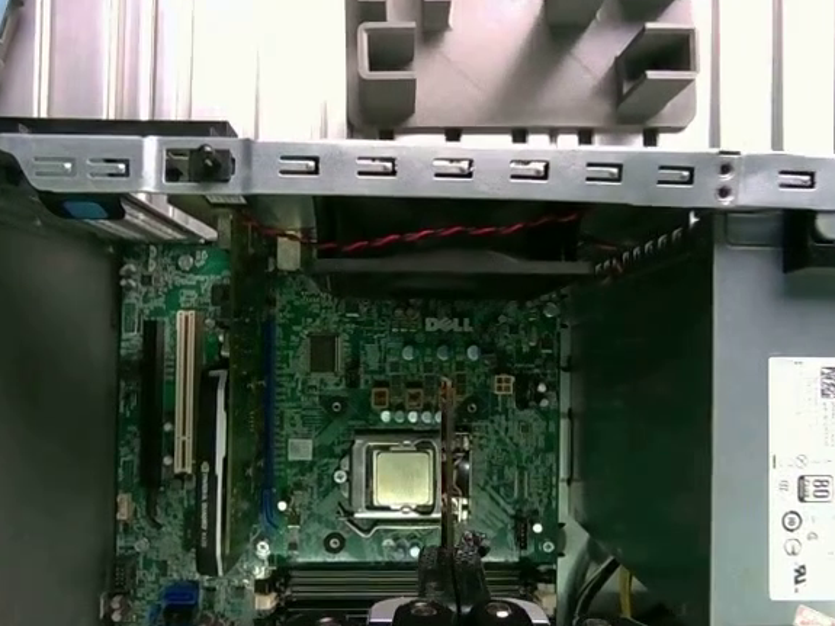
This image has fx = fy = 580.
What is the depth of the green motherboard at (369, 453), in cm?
32.0
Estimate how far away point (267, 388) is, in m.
0.304
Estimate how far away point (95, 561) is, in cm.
29.6
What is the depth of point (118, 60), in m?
0.329
